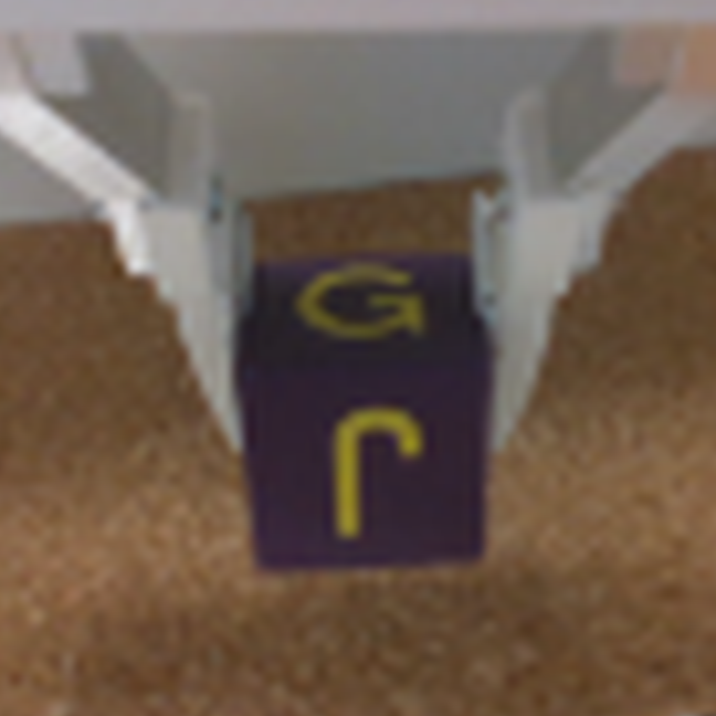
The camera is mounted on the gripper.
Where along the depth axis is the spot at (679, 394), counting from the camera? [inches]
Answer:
10.8 inches
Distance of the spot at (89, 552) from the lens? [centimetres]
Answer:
23.9 centimetres
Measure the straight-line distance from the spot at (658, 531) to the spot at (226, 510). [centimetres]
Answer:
9.4 centimetres
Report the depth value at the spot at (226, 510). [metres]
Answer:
0.248 metres
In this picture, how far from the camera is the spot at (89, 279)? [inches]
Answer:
14.8 inches
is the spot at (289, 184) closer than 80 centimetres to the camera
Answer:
yes
